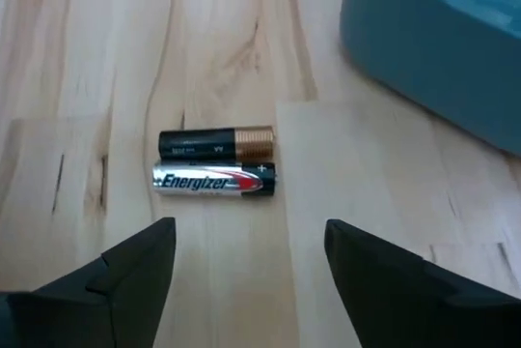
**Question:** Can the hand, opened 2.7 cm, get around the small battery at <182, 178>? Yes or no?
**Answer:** Yes.

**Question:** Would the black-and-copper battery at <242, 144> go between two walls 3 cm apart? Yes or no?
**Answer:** Yes.

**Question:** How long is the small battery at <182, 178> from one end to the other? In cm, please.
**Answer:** 5 cm.

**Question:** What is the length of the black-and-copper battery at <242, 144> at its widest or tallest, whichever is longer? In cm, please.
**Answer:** 5 cm.

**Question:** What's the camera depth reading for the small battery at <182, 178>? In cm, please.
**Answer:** 13 cm.

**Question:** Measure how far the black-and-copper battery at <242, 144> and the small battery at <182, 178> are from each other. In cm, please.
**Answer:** 3 cm.

